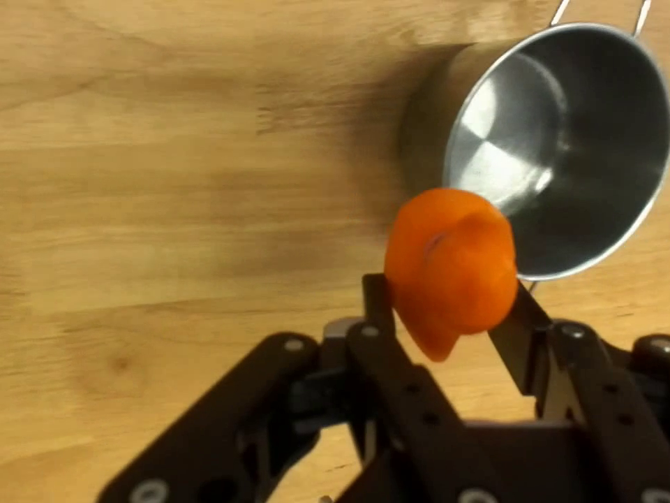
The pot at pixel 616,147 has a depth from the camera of 21.2 centimetres.
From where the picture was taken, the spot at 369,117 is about 24.1 centimetres away.
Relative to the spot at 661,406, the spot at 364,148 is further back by 13.0 centimetres.
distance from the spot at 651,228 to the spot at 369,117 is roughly 17.8 centimetres
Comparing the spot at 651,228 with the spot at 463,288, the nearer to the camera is the spot at 463,288.
